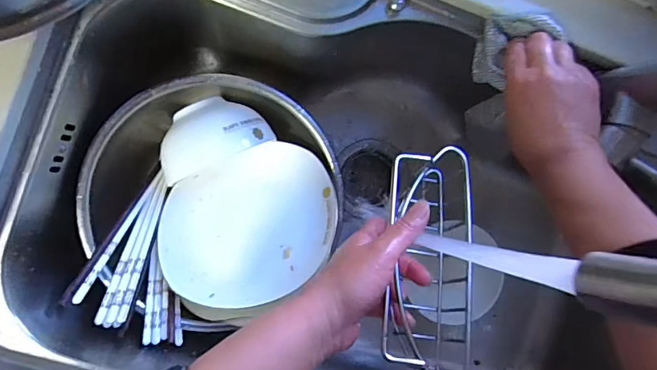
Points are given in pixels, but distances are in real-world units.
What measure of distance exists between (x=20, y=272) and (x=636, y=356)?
508mm

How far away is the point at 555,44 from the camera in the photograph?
38.6 centimetres

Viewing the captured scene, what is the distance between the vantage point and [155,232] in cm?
50.9

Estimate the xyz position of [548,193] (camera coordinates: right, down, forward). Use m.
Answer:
(0.183, 0.007, 0.368)

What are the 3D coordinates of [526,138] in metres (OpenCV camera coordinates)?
(0.171, -0.040, 0.382)

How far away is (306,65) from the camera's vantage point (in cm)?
61.2

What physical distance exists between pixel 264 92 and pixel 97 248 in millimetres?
237

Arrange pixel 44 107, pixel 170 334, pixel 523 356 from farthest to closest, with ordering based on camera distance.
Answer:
1. pixel 523 356
2. pixel 170 334
3. pixel 44 107

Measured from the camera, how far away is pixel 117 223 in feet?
1.59

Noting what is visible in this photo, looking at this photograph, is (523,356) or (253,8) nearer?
(253,8)

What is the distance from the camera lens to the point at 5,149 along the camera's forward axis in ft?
1.25

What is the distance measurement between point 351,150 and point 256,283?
0.24m

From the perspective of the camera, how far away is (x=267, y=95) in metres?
0.50

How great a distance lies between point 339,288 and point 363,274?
20mm

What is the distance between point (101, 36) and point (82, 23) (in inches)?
0.89

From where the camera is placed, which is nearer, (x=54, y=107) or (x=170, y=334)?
(x=54, y=107)

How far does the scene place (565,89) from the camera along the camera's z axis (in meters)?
0.36

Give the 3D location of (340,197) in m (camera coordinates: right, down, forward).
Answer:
(0.014, 0.015, 0.510)

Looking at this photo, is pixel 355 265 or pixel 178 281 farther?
pixel 178 281

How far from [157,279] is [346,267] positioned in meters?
0.25

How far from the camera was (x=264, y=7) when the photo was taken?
42.0cm

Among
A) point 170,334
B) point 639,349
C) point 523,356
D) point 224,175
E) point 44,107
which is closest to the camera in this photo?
point 639,349

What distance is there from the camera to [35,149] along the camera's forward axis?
402 millimetres
